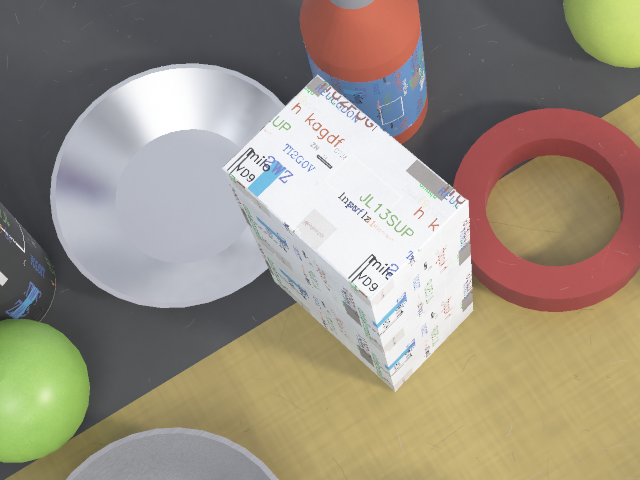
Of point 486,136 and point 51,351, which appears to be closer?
point 51,351

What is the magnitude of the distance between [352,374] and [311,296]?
64 millimetres

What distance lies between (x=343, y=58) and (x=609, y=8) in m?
0.156

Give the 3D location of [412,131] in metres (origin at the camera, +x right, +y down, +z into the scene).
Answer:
(0.054, -0.063, 0.806)

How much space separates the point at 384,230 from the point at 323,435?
0.183 metres

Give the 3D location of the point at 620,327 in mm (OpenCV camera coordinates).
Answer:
(165, 48, 757)

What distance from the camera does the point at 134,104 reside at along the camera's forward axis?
821 mm

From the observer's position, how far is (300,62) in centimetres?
83.7

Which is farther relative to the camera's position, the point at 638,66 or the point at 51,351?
the point at 638,66

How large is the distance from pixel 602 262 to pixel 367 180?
184 millimetres

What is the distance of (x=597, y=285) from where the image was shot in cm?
74.2

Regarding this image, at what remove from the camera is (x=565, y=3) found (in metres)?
0.784

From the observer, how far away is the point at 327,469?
74.9 centimetres

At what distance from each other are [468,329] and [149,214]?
0.650ft

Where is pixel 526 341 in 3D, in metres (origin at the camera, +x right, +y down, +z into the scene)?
(0.114, 0.056, 0.761)

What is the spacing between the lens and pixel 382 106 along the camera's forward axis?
2.481 ft

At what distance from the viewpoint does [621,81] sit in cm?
80.8

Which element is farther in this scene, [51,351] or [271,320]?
[271,320]

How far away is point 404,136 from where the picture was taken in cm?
80.4

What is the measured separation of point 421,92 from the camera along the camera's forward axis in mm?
781

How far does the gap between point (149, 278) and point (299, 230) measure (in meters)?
0.192
